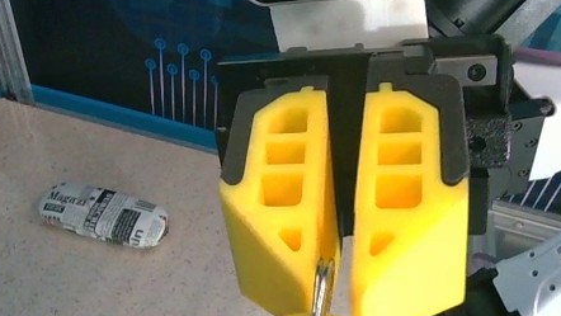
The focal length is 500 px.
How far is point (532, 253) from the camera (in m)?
0.439
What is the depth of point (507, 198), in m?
0.761
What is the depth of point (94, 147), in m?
0.737
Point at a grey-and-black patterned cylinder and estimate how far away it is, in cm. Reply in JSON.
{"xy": [103, 218], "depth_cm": 59.2}
